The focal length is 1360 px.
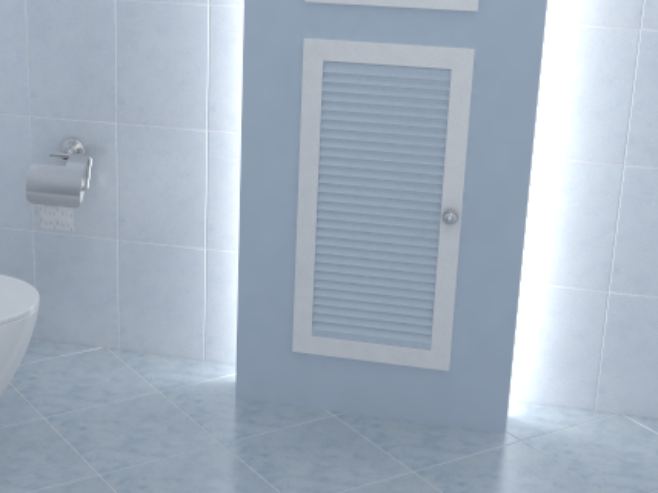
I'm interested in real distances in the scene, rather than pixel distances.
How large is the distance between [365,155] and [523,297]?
60 centimetres

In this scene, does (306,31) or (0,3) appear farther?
(0,3)

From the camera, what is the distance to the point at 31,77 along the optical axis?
3638mm

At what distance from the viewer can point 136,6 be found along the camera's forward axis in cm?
352

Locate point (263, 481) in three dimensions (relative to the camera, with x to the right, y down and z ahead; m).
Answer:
(-0.15, 0.55, 3.19)

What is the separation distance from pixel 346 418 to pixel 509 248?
0.61m

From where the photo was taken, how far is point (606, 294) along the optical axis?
3.53 metres

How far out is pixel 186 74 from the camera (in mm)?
3552

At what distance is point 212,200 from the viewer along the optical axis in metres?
3.65

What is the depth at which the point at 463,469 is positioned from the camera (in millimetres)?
3305

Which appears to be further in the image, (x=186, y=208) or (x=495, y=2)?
(x=186, y=208)

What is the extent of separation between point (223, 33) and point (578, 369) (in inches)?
49.8

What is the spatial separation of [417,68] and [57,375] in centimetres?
130

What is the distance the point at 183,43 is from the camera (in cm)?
353

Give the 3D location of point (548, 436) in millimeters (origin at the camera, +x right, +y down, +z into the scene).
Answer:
(543, 477, 3488)

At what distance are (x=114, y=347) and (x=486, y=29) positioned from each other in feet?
4.66

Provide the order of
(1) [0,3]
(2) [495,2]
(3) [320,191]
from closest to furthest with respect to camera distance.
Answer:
(2) [495,2], (3) [320,191], (1) [0,3]

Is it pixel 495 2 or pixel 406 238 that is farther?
pixel 406 238

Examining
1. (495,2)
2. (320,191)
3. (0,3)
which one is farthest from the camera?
(0,3)

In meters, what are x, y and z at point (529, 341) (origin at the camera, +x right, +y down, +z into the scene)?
(0.52, 0.25, 3.61)

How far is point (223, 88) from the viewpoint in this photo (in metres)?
3.55

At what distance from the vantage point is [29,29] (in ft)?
11.8

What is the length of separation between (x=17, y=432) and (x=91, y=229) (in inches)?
26.0
